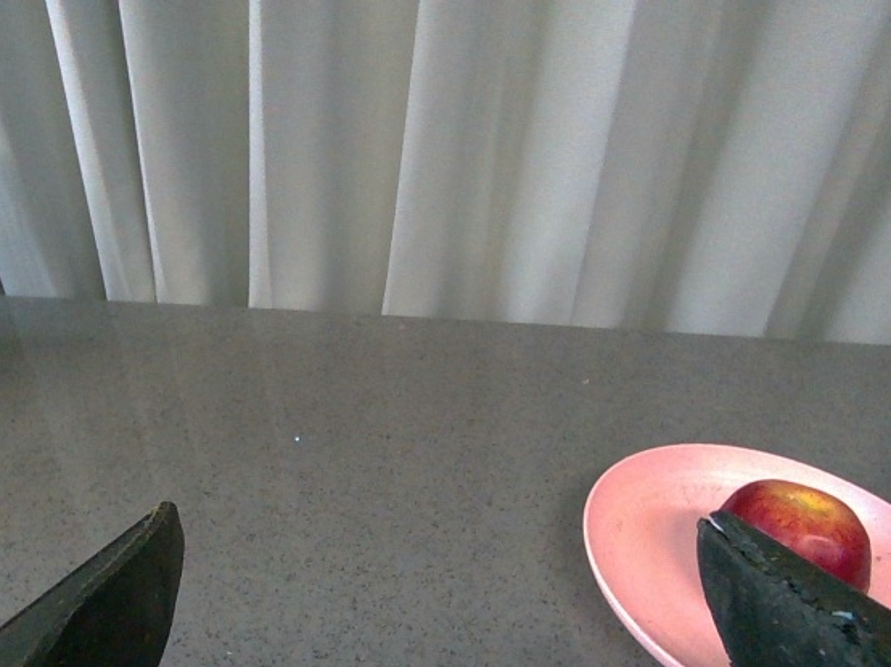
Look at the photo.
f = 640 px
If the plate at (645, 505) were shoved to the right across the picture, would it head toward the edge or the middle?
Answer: the edge
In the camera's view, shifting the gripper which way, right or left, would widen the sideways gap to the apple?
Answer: left
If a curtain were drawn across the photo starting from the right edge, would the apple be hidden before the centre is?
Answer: yes
